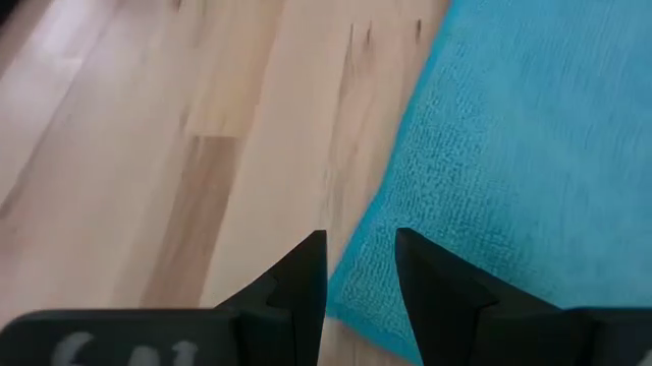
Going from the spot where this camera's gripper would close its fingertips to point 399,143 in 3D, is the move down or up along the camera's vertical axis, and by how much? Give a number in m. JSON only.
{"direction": "up", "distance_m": 0.038}

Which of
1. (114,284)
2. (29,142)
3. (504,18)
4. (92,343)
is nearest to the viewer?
(92,343)

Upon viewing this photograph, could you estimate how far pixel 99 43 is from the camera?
22.2 centimetres

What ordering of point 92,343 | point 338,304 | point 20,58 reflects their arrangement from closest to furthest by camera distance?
point 92,343 → point 338,304 → point 20,58

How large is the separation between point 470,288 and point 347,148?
0.098m

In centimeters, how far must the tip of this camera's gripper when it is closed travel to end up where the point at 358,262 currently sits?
2.5

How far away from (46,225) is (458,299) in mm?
198

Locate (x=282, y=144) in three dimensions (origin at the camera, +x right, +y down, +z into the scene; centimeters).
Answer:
(-2.3, -2.0, 16.1)

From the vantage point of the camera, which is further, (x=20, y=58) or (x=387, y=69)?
(x=20, y=58)

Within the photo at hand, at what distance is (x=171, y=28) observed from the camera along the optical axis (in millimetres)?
214

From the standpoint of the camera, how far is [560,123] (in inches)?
5.50

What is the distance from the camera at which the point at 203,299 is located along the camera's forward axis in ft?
0.447

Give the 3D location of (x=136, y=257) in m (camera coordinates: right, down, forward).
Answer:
(-0.088, 0.033, 0.150)

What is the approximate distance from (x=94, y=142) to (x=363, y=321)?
17.5 centimetres

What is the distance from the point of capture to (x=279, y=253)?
0.139 m

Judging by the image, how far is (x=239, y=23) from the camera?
204 millimetres

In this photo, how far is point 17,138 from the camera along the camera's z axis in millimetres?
197

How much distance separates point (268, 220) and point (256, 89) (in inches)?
2.99

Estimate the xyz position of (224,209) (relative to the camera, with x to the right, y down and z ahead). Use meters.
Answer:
(-0.048, 0.011, 0.152)

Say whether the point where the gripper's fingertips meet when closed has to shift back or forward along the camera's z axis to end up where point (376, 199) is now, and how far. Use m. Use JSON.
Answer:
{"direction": "forward", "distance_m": 0.031}

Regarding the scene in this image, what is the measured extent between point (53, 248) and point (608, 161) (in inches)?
9.90

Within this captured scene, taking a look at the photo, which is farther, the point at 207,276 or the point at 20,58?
the point at 20,58

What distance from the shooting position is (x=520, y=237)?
4.89 inches

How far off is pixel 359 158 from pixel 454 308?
0.093 metres

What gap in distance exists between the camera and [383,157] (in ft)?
0.487

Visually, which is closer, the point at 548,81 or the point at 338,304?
the point at 338,304

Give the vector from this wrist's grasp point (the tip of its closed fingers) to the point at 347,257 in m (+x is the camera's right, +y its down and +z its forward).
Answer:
(-0.003, 0.010, 0.023)
